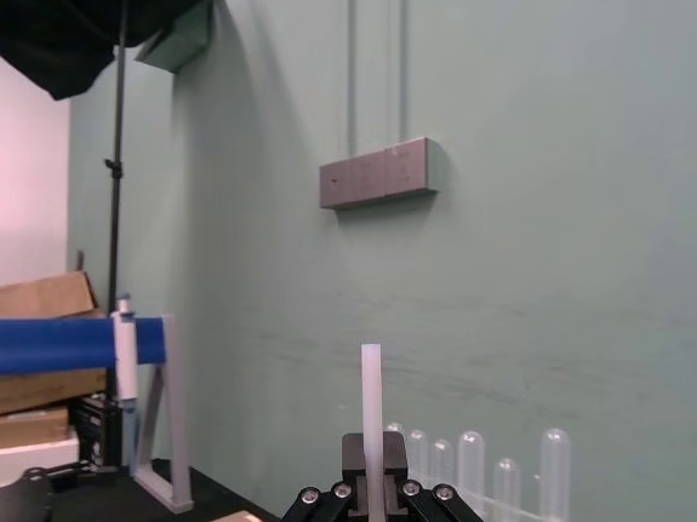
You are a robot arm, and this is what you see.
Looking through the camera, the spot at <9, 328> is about 573 mm away.
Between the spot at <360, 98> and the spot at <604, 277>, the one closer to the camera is the spot at <604, 277>.
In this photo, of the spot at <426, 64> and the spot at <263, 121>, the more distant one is the spot at <263, 121>.
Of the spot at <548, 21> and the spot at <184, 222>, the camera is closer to the spot at <548, 21>.
